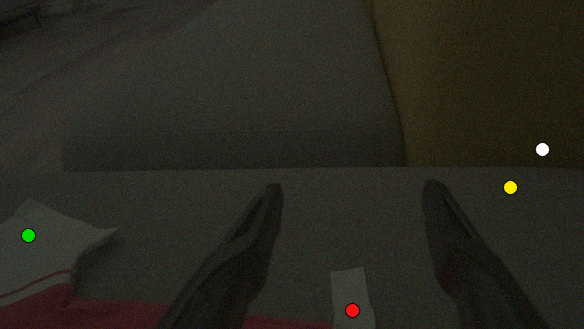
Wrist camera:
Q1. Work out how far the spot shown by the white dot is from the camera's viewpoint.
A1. The distance from the camera to the spot shown by the white dot comes out to 16.5 inches.

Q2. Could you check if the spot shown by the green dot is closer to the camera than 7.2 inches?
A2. no

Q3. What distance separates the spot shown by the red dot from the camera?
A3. In this image, the depth of the spot shown by the red dot is roughly 8.8 inches.

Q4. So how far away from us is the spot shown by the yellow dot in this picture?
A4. In camera coordinates, the spot shown by the yellow dot has a depth of 12.9 inches.

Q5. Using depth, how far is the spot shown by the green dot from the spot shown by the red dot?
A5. The segment joining the spot shown by the green dot and the spot shown by the red dot has a length of 11.4 inches.

